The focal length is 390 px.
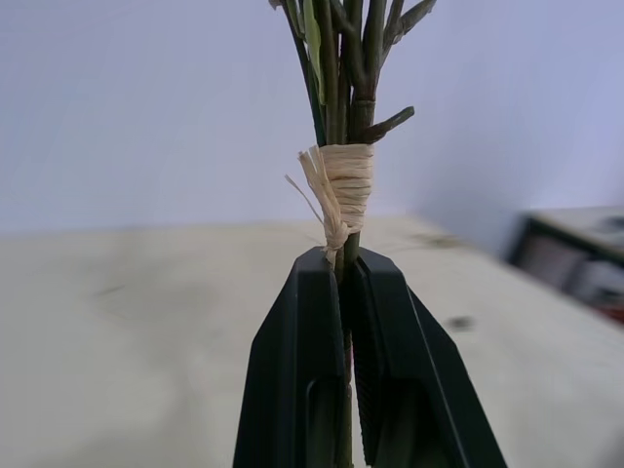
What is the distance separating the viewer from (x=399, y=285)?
2.97 inches

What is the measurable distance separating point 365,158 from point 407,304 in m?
0.033

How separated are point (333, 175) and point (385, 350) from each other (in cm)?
4.0

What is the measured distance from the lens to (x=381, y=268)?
0.080 metres

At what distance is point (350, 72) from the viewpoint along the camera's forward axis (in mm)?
81

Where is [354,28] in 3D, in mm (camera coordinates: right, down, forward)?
(9, -42, 78)

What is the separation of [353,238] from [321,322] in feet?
0.089

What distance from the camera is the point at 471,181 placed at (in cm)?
86.5

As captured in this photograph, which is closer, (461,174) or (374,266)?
(374,266)

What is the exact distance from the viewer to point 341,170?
0.085m

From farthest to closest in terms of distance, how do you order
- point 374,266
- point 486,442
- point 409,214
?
point 409,214 > point 374,266 > point 486,442

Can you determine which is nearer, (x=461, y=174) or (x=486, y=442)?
(x=486, y=442)

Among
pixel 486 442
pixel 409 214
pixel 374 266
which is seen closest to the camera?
pixel 486 442

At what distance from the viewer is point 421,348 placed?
0.210 ft

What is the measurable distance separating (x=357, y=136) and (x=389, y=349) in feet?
0.155

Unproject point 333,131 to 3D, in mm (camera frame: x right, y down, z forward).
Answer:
(5, -23, 86)

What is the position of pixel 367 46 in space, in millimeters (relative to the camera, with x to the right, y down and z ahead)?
(12, -40, 80)

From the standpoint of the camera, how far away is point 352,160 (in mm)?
85

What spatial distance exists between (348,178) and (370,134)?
0.011 meters

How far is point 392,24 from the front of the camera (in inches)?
3.22

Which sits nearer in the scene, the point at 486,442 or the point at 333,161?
the point at 486,442

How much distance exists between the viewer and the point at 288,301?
7.2 cm
